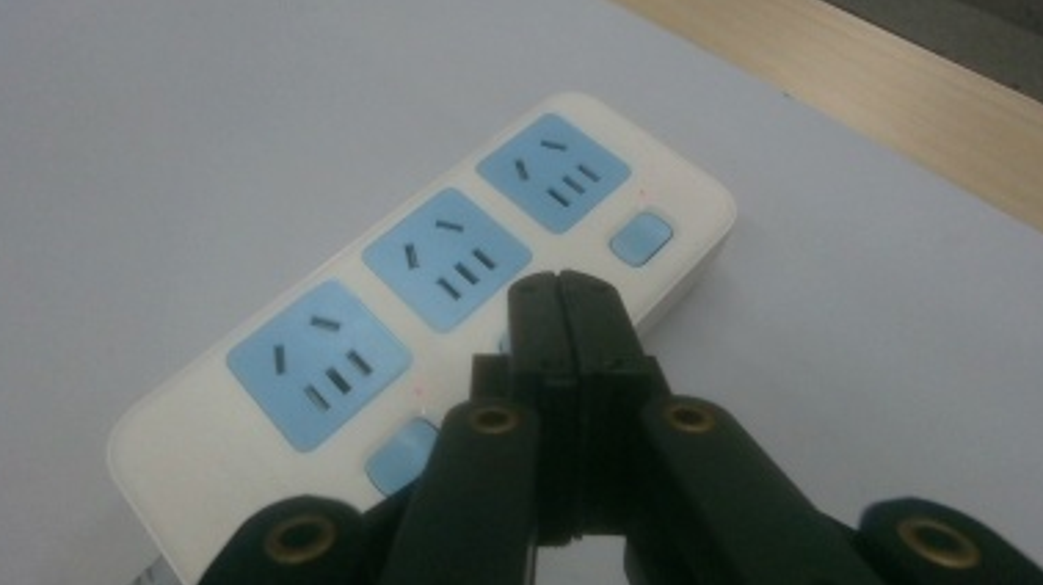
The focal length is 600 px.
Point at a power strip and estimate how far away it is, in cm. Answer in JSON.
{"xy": [299, 412], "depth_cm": 13.9}
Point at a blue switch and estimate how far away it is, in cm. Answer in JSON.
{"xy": [636, 244], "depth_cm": 16.4}
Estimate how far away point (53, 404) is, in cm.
16.8
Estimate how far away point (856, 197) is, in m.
0.210
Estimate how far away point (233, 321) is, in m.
0.181
